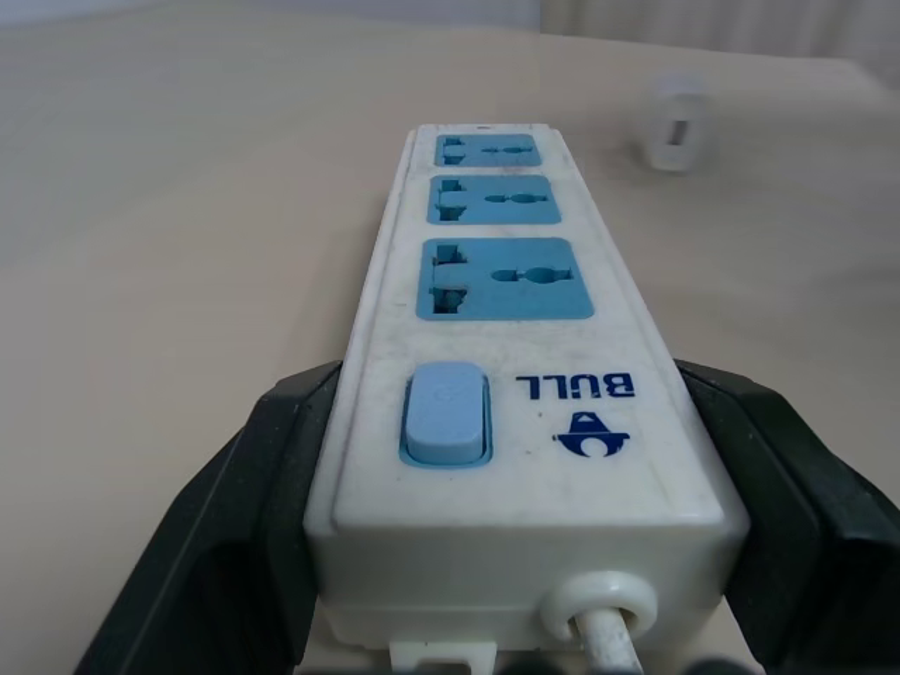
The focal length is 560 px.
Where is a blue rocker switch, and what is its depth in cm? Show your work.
Position in the image: (447, 414)
Opposite edges: (402, 414), (490, 414)
Size in the image = 490 - 402 = 88 px
Real size ≈ 1.2 cm
Depth = focal length × real size / size in the image = 560 × 1.2 / 88 = 7.6 cm
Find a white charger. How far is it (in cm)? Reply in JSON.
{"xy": [675, 125], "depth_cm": 25.7}
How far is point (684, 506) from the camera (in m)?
0.07
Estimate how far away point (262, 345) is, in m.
0.16
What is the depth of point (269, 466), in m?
0.07
